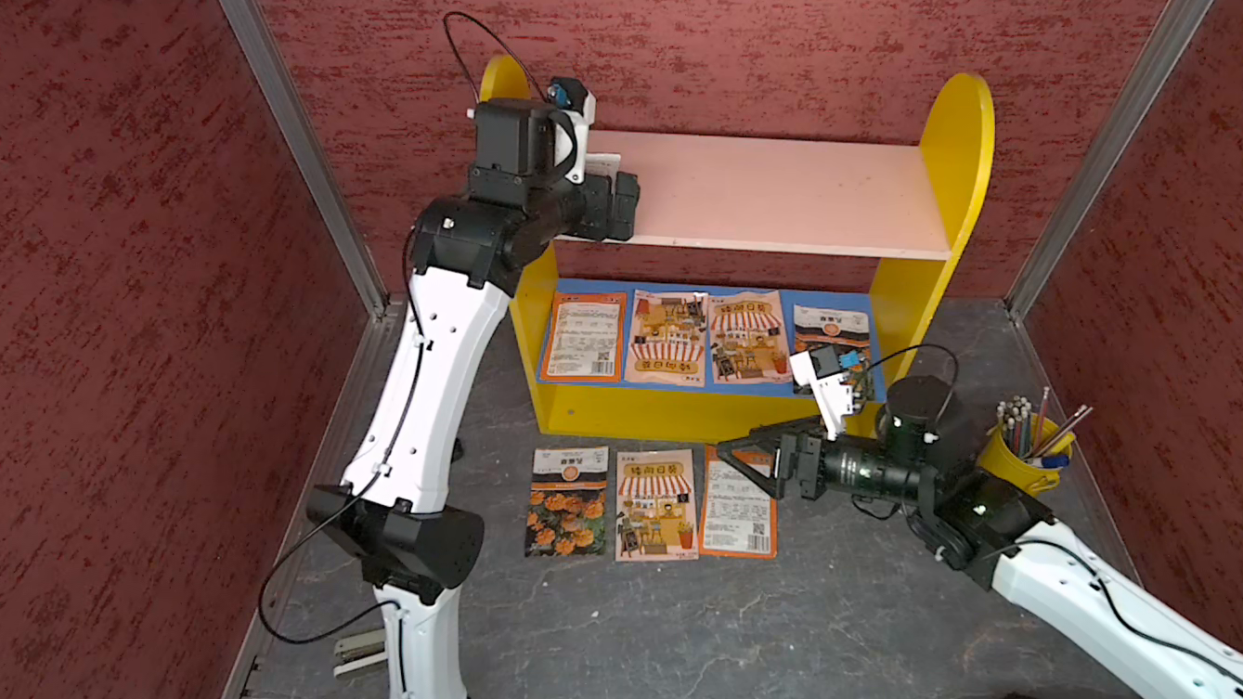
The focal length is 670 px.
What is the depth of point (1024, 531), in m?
0.535
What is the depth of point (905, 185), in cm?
79.7
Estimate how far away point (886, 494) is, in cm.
62.0
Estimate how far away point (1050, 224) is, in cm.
112.8
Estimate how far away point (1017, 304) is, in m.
1.248
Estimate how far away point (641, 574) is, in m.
0.909
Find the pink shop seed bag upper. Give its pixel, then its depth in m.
(654, 488), 0.984 m
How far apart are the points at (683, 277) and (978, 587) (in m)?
0.791
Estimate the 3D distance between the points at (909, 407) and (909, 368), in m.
0.324
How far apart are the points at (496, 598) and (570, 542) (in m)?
0.119
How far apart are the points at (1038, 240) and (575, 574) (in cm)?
94.9
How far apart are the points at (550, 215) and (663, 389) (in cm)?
40.4
